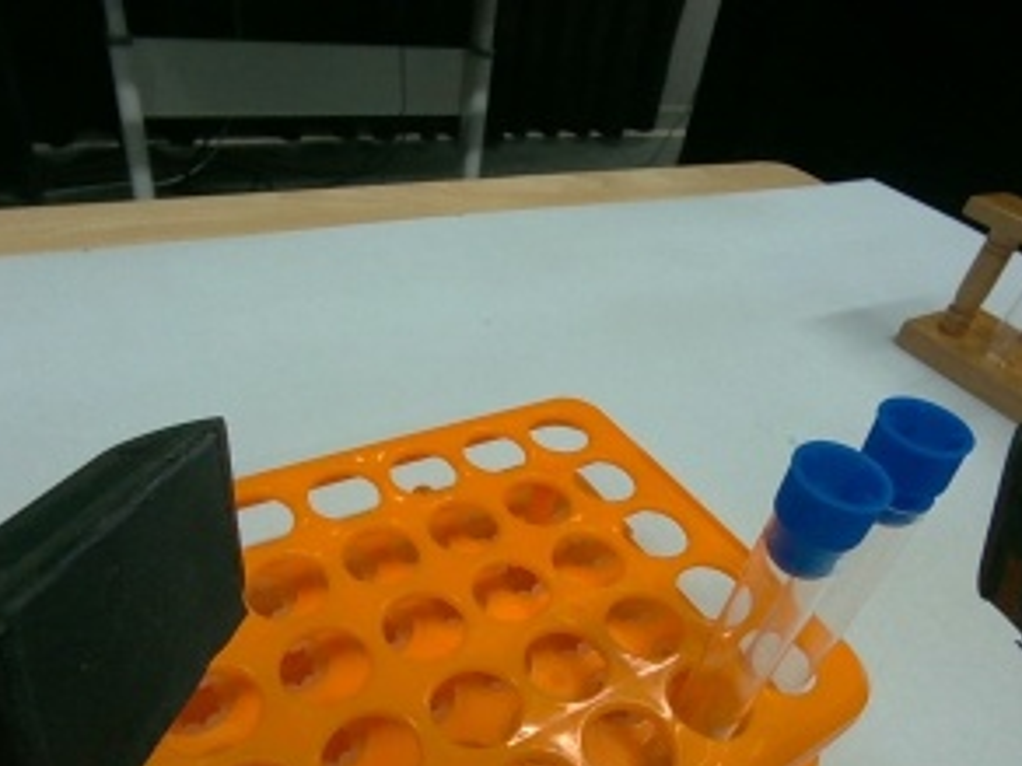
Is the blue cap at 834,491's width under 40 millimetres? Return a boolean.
True
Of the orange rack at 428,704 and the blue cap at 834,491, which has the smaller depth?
The blue cap.
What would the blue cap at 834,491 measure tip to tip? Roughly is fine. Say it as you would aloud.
Twenty-three millimetres.
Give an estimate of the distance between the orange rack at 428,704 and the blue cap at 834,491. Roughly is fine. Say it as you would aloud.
Eighty-nine millimetres.
